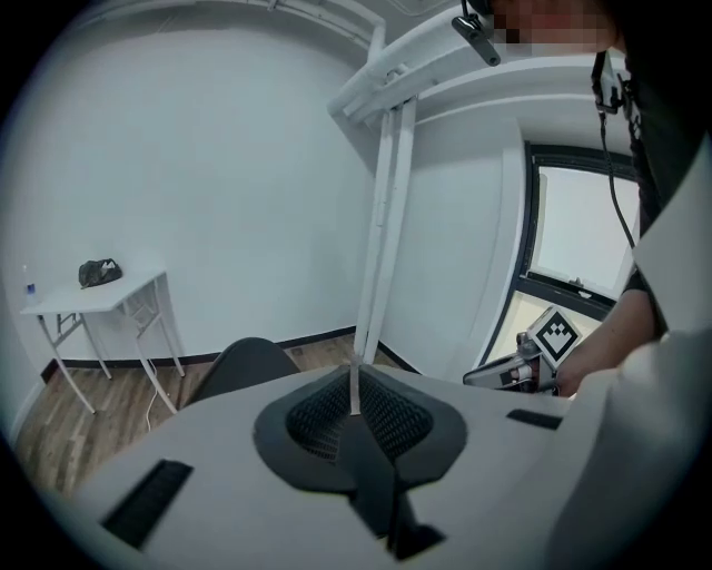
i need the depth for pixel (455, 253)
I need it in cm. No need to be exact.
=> 93 cm
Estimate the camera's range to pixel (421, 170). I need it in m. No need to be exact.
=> 1.02 m
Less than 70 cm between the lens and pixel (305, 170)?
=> no
